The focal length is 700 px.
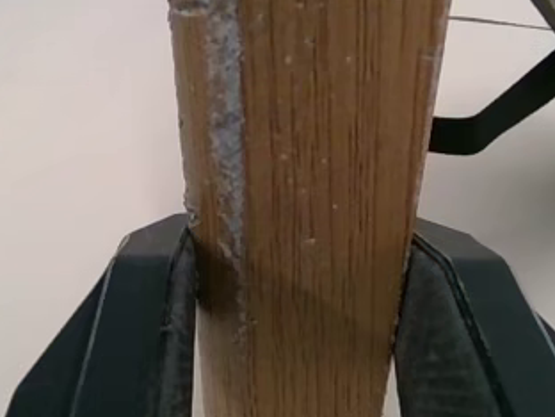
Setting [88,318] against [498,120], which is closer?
[88,318]

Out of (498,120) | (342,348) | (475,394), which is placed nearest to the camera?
(475,394)

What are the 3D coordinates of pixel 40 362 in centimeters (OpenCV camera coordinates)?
(-2.2, 1.4, 6.5)

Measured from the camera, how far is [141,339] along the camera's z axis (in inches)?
2.57

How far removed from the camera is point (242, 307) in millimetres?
86

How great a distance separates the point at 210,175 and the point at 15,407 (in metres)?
0.031

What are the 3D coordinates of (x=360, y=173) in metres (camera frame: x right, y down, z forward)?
(0.009, -0.004, 0.077)

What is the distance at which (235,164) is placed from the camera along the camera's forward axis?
77 millimetres

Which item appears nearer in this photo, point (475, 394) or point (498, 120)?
point (475, 394)

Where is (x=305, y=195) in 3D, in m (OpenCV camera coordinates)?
(0.003, -0.001, 0.078)

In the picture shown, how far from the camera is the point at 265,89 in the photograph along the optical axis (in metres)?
0.073

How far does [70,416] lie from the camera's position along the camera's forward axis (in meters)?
0.060

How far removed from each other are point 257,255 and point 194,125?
0.017 metres

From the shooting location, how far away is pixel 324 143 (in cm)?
7.6

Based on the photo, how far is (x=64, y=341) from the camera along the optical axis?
66mm

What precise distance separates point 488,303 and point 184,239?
3.5 centimetres

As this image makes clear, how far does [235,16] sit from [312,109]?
12 millimetres

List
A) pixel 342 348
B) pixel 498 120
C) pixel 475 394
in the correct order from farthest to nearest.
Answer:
pixel 498 120
pixel 342 348
pixel 475 394

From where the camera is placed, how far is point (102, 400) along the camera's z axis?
61mm

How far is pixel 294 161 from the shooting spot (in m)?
0.076

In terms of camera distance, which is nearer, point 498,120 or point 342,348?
point 342,348
